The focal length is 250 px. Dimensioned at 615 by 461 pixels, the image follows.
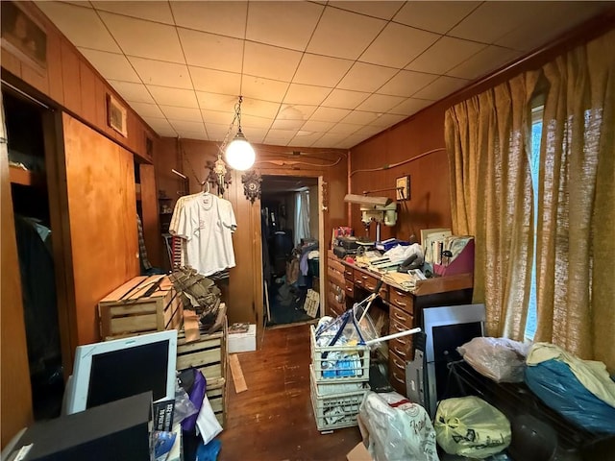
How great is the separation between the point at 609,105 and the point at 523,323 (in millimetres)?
1234

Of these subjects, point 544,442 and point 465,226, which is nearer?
point 544,442

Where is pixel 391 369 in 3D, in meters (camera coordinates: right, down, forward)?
(0.67, 1.10, 1.98)

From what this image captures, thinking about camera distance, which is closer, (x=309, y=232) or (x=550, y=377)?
(x=550, y=377)

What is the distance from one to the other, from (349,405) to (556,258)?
62.9 inches

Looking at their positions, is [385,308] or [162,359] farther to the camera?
[385,308]

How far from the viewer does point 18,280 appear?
0.96 meters

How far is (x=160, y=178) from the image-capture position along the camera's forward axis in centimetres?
303

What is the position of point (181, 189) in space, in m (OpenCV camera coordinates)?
(-1.61, -0.52, 3.19)

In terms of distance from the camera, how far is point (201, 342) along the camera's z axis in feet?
5.78

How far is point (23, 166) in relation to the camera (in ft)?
4.25

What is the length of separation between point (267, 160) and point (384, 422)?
3029 mm

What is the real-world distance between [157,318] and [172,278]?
0.35 meters

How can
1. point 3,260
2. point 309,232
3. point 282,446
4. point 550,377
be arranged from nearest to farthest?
point 3,260, point 550,377, point 282,446, point 309,232

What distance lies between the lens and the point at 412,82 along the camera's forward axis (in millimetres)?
1822

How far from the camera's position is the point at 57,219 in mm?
1362

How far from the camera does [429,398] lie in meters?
1.66

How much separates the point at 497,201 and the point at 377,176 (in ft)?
5.16

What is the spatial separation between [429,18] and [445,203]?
1.38 m

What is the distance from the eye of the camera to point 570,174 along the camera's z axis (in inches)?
50.1

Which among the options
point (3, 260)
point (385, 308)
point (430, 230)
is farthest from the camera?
point (385, 308)

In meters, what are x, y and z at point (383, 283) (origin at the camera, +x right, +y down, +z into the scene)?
(0.62, 0.43, 2.03)

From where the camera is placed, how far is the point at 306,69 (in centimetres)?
163
